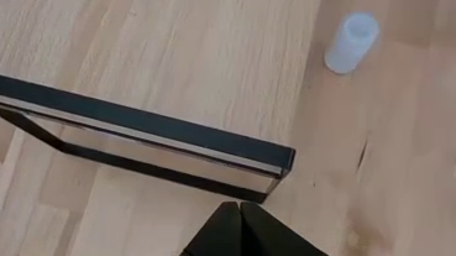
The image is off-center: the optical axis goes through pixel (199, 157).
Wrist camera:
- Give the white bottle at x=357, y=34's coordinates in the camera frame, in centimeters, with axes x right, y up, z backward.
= (13.2, 10.3, -33.4)
